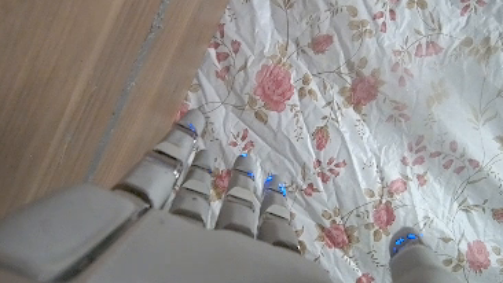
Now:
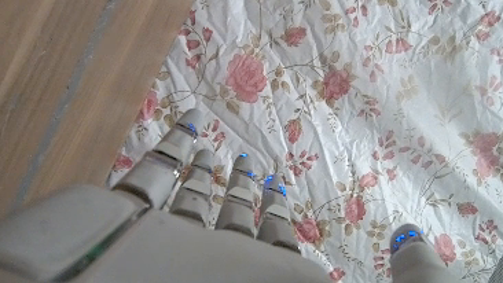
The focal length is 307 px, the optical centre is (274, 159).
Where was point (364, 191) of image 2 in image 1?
[394, 197]
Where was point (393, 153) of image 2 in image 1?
[423, 158]
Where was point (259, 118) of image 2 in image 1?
[286, 127]
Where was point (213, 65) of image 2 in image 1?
[242, 76]
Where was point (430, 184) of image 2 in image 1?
[463, 190]
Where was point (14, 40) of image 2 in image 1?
[72, 82]
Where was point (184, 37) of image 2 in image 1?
[214, 50]
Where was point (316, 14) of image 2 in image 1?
[343, 21]
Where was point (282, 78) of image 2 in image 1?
[309, 86]
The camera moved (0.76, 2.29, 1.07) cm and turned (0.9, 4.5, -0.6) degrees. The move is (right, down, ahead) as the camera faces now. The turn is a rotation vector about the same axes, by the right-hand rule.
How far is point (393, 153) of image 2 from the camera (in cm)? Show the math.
In image 1: (423, 158)
Lens distortion: small
Corrected for the turn = (423, 158) rotated by (-0.9, -4.5, 0.6) degrees = (394, 164)
Disparity in y = 164 − 153 = 11 px
Pixels from centre = 164 − 159 = 5 px
Depth = (focal length × move down − pixels from centre × move ahead) ÷ disparity = (307 × 2.29 − 5 × 1.07) ÷ 11 = (703.03 − 5.35) ÷ 11 = 697.68 ÷ 11 = 63.4 cm
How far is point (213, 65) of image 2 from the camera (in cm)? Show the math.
In image 1: (242, 76)
Lens distortion: small, but non-square pixels can throw off triangulation
Depth by eye ≈ 55.9 cm
